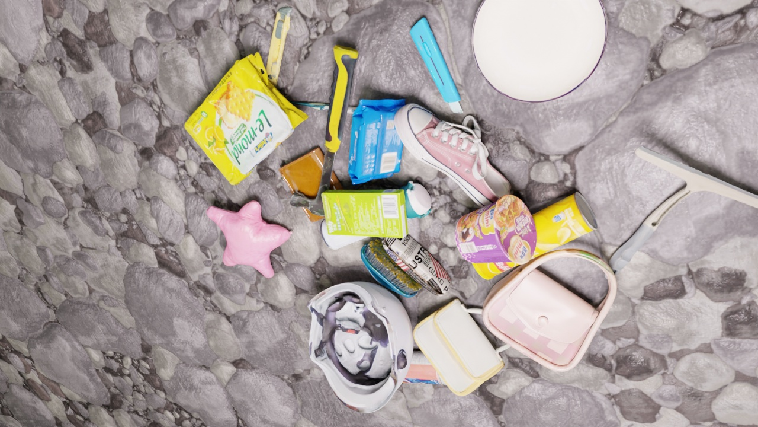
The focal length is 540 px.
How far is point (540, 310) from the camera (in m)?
0.921
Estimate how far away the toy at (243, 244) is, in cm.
117.4
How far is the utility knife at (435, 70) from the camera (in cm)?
89.1
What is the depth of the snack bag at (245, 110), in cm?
103.7
